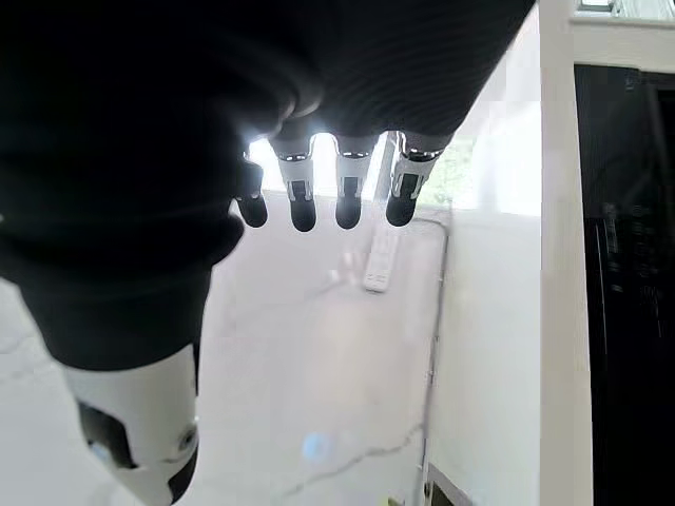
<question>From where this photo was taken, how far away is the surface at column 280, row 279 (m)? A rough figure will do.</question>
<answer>0.94</answer>
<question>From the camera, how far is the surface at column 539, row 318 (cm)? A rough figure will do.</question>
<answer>33</answer>
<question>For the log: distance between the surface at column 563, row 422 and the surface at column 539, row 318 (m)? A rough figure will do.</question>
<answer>0.09</answer>
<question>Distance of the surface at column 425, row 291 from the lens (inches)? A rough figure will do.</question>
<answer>34</answer>
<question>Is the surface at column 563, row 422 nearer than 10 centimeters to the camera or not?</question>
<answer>no</answer>
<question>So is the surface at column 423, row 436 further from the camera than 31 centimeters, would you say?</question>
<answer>yes</answer>
